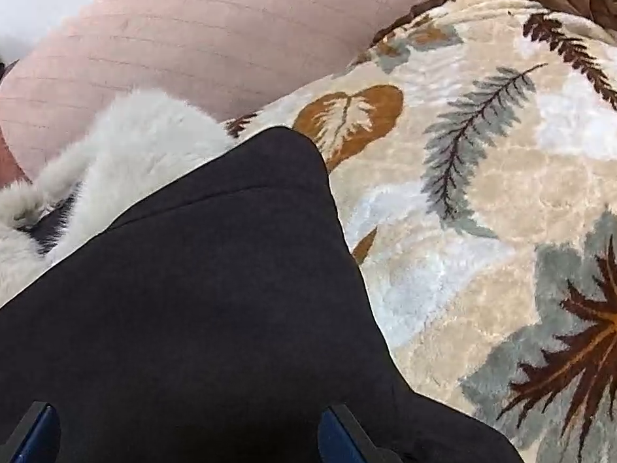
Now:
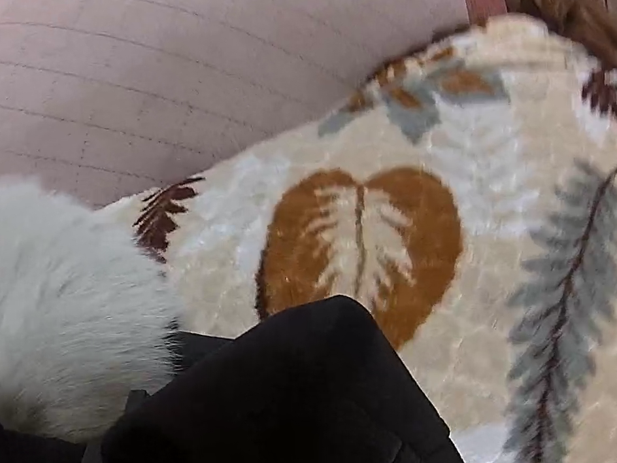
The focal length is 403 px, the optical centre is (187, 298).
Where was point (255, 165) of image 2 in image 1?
[293, 97]
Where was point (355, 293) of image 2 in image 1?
[334, 135]
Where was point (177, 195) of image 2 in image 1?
[246, 117]
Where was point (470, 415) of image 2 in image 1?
[398, 178]
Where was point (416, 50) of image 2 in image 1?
[403, 22]
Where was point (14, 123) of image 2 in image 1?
[140, 74]
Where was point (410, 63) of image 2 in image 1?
[398, 30]
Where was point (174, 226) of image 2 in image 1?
[243, 128]
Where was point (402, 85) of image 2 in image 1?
[390, 44]
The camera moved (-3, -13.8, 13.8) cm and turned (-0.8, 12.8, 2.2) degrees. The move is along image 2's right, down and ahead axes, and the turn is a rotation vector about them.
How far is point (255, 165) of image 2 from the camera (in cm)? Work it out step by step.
Match in image 1: (293, 97)
Lens distortion: too large to triangulate
Depth by eye ~ 27.0 cm
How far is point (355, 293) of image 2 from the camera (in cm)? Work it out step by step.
Match in image 1: (334, 135)
Lens distortion: too large to triangulate
Depth by eye ~ 17.7 cm
